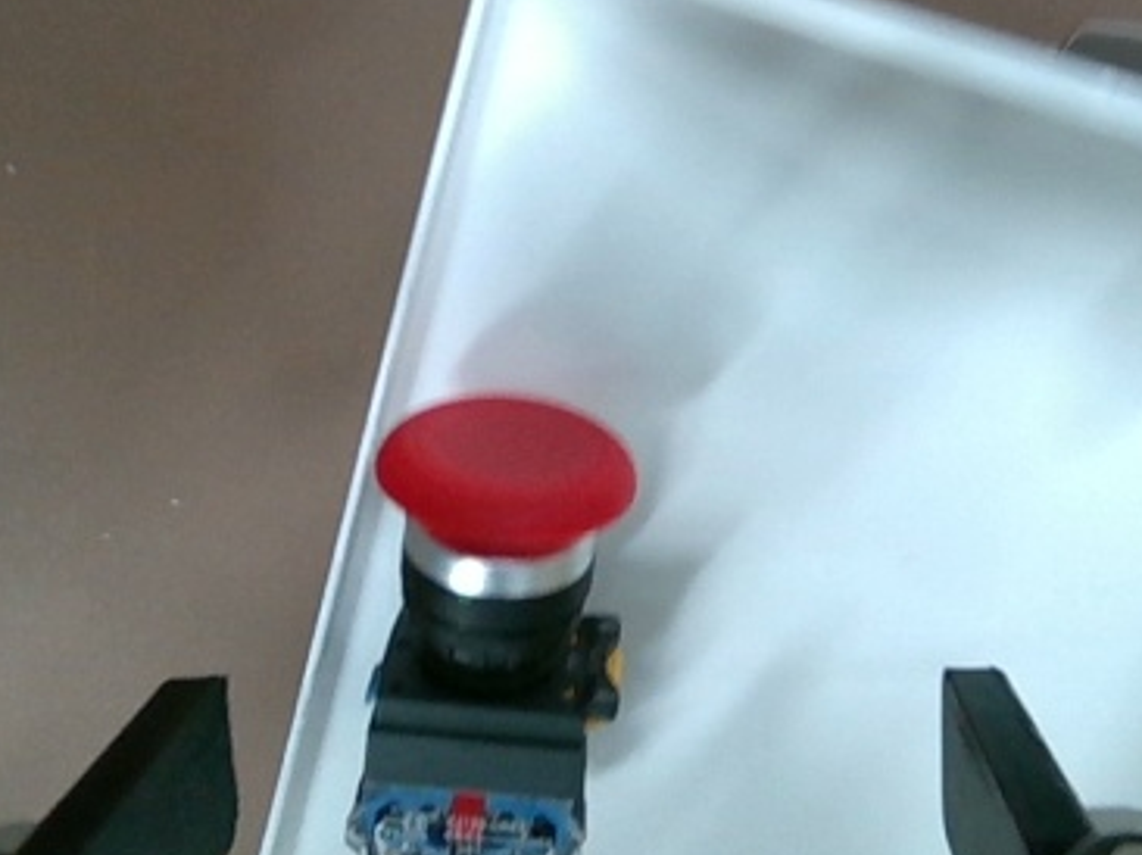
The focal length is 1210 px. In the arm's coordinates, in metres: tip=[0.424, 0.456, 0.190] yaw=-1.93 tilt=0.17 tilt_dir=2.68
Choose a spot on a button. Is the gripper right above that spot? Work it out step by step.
Button: at (497, 578)
Going straight down, the gripper lands at: (600, 566)
Error right in the image ≈ -0.016 m
Error up in the image ≈ 0.002 m
Image right, in the arm's axes = (cos(yaw), sin(yaw)) = (cos(-1.93), sin(-1.93)) = (-0.352, -0.936)
Image up, in the arm's axes = (-sin(yaw), cos(yaw)) = (0.936, -0.352)
Move = error right × image right + error up × image up = -0.016 × (-0.352, -0.936) + 0.002 × (0.936, -0.352) = (0.008, 0.014) m
Target = tip + move = (0.424, 0.456) + (0.008, 0.014) = (0.432, 0.470) m
Distance to move = √(0.008² + 0.014²) = 0.016 m
Lined up (within 0.02 m)? 0.016 < 0.02, so yes
